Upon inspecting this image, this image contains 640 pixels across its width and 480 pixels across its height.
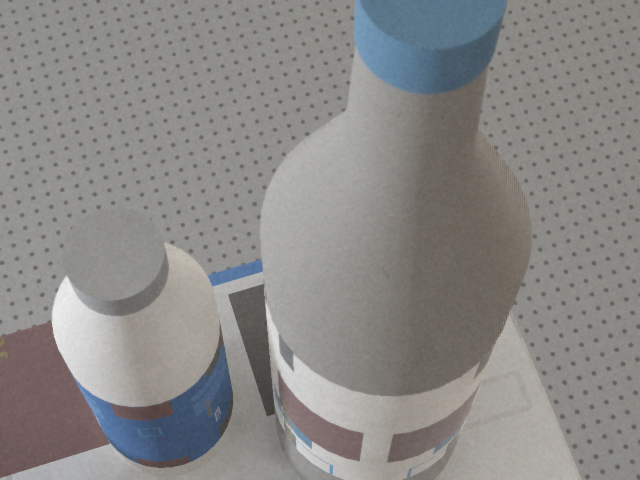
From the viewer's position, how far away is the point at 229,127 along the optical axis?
163.5 cm

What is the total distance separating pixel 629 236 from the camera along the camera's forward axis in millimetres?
1577

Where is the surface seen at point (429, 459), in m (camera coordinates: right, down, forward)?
(0.040, 0.080, 0.462)

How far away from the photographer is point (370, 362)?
13.66 inches

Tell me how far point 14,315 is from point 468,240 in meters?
1.278

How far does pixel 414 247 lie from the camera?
0.313 metres

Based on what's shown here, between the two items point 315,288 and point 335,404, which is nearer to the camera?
point 315,288

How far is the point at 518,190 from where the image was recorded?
35.0 centimetres

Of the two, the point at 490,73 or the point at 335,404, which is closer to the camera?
the point at 335,404

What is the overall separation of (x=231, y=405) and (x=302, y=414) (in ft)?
0.273

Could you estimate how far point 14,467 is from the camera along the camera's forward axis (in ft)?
1.690

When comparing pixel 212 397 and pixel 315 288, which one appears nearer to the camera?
pixel 315 288

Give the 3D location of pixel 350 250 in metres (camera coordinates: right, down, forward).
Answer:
(0.008, 0.003, 0.319)

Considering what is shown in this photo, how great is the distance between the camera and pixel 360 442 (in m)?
0.422

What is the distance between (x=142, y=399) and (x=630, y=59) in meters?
1.379

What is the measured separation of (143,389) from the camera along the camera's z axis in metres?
0.409

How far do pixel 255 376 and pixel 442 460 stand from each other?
3.55 inches
